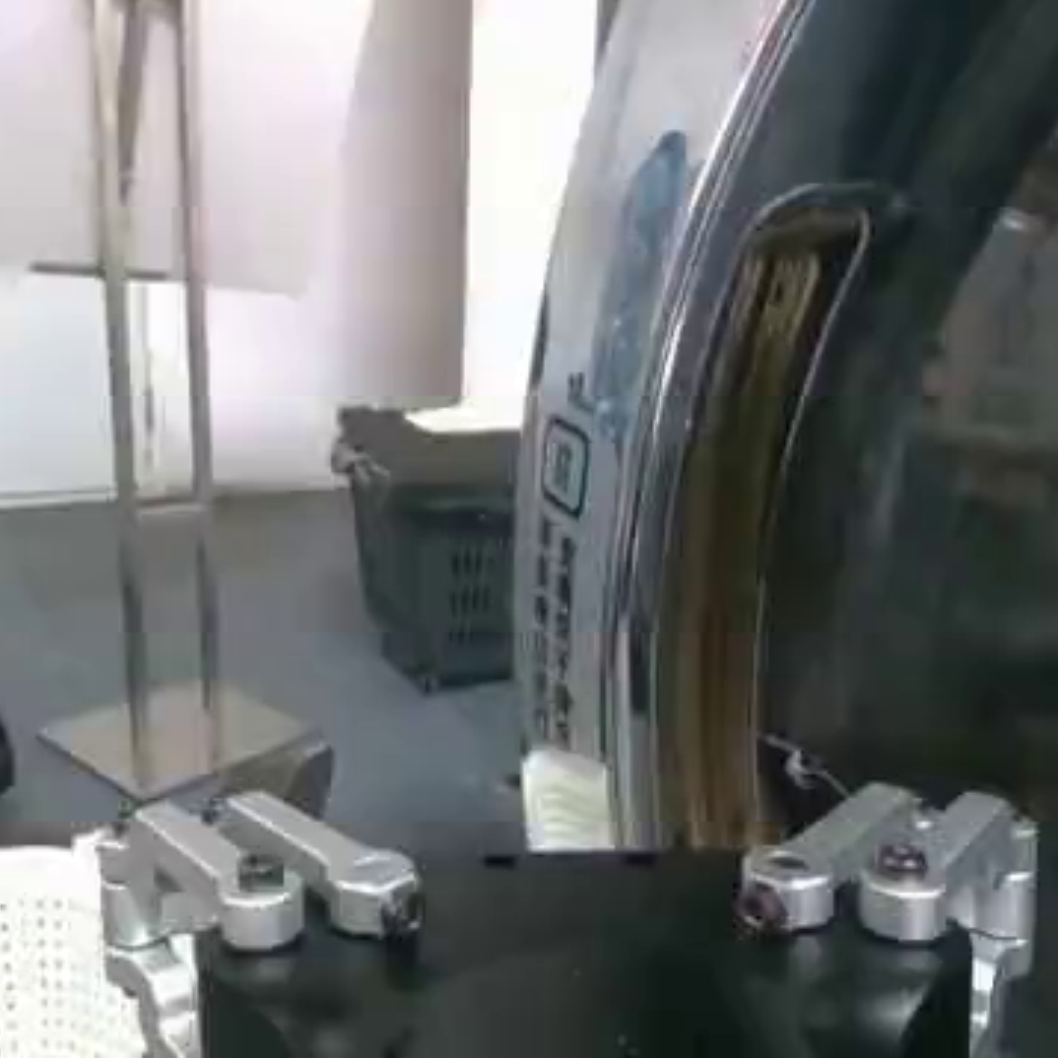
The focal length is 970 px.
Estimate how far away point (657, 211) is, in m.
0.189
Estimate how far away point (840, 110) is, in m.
0.174
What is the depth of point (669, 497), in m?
0.202
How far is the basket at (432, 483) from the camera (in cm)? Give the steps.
Real size ≈ 42.5 cm
Opposite edges: (419, 684), (425, 432)
Size in the image = √((425 - 419)² + (684 - 432)²) = 252 px
Distance from the camera = focal length · real size / size in the image = 970 · 42.5 / 252 = 163.6 cm
